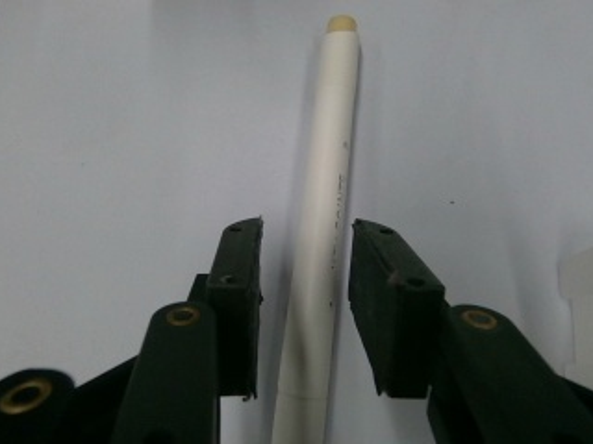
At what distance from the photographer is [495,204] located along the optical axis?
127 millimetres

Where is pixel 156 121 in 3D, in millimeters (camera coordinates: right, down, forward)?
(-49, -36, 138)

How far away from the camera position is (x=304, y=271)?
11.0 centimetres

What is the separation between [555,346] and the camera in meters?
0.114

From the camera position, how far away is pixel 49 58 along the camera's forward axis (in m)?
0.148

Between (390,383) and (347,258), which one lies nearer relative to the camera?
(390,383)

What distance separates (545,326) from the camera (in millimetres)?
116

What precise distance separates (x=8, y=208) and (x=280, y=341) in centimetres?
10.2

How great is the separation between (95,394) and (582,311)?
4.86 inches

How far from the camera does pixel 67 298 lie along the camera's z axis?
0.120 metres

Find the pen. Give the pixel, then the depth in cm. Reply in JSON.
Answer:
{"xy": [325, 213], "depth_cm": 11.4}

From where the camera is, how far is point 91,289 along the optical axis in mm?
120

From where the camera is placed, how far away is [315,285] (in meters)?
0.108

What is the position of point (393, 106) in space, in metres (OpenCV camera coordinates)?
(0.033, -0.039, 0.138)

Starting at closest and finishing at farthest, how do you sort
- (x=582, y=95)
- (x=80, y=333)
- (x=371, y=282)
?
(x=371, y=282), (x=80, y=333), (x=582, y=95)

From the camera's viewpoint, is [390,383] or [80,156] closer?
[390,383]

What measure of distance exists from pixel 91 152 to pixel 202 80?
0.047 metres

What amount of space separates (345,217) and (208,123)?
57 millimetres
